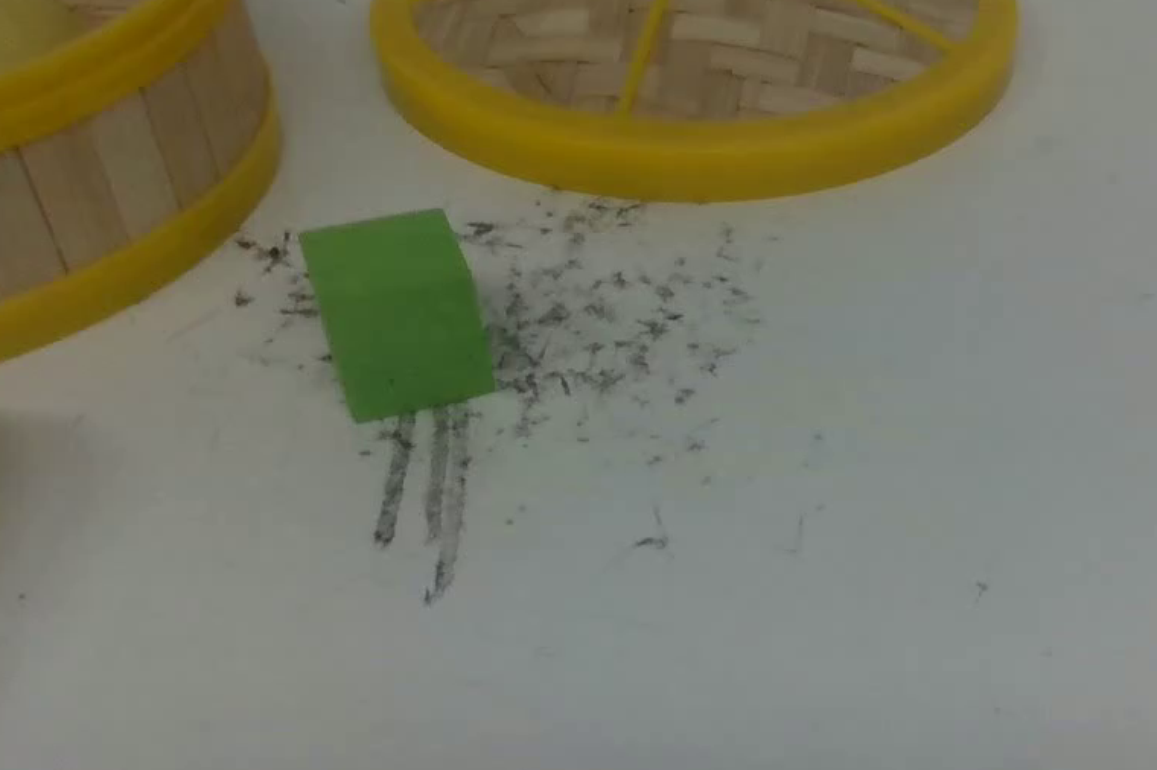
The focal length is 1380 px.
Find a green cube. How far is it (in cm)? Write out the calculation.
Location: (388, 264)
Endpoints: (376, 220), (425, 408)
Size in the image = sqrt((425 - 376)**2 + (408 - 220)**2) = 194 px
True size ~ 4.4 cm
Depth = focal length * true size / size in the image = 1380 * 4.4 / 194 = 31.3 cm
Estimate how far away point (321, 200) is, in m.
0.386
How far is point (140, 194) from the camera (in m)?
0.348
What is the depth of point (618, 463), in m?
0.306
